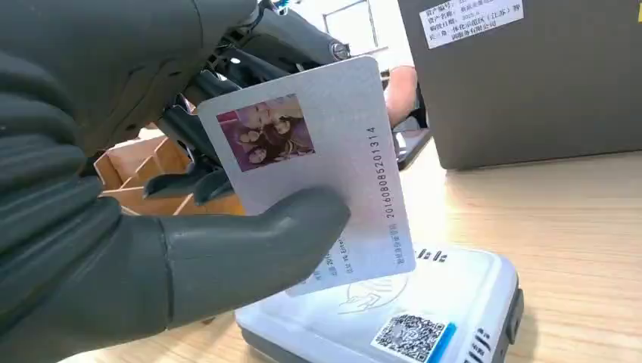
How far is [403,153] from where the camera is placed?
0.425 metres

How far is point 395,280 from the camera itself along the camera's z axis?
0.156 m

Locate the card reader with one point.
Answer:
(424, 318)

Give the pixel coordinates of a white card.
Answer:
(332, 175)

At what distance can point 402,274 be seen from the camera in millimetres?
158

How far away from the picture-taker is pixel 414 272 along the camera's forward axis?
157 mm

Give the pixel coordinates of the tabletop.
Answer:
[576, 226]
